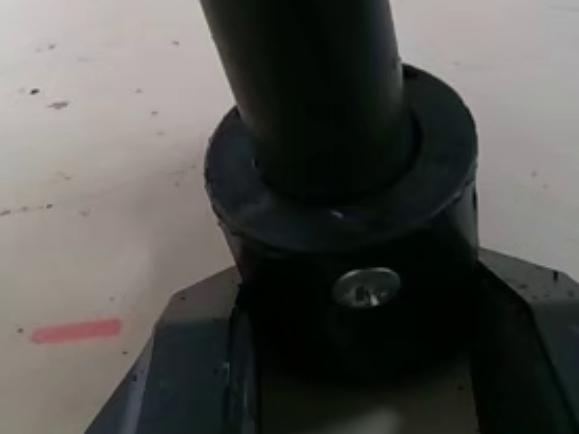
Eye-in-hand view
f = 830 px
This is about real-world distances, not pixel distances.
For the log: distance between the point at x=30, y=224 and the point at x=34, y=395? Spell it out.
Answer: three centimetres
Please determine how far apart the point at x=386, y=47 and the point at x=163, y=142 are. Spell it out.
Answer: six centimetres
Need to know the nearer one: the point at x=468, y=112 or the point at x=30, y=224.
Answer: the point at x=468, y=112
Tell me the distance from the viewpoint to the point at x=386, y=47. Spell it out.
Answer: seven centimetres
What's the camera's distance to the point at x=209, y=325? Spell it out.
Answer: eight centimetres
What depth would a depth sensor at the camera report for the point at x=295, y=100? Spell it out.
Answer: seven centimetres
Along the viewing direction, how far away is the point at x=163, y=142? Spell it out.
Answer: thirteen centimetres
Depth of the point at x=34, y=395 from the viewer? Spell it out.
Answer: ten centimetres
